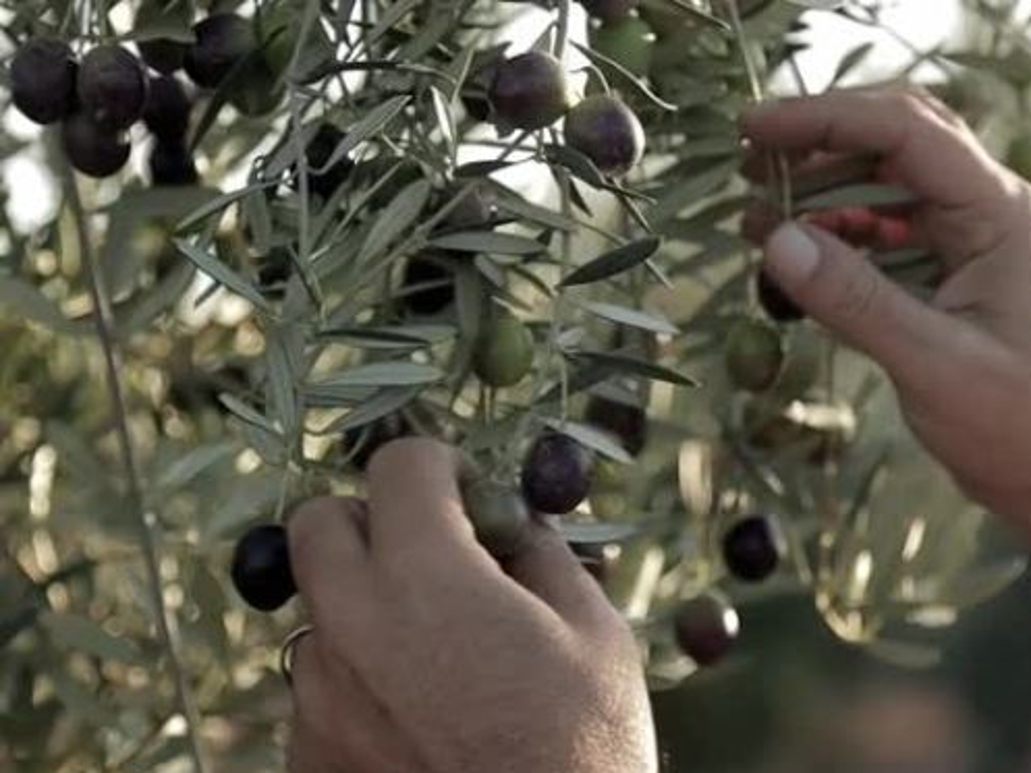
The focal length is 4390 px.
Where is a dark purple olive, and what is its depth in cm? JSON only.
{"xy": [264, 568], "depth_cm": 121.5}
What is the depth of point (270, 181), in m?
1.161
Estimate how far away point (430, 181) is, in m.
1.181
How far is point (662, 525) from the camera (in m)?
1.489
